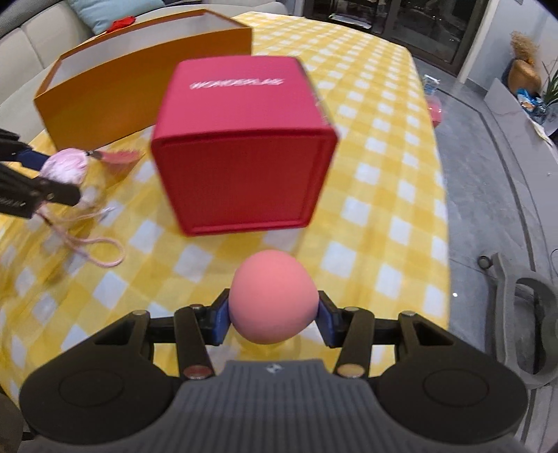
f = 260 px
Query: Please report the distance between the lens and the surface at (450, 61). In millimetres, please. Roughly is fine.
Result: Around 1696 mm.
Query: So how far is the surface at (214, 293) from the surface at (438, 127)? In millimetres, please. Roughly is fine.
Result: 1419 mm or so.
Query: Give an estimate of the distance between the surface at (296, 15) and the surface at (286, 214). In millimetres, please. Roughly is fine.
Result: ~2579 mm
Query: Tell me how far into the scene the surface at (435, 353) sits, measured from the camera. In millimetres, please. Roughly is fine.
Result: 62 mm.
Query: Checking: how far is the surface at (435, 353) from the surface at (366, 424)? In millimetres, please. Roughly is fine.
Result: Roughly 37 mm.
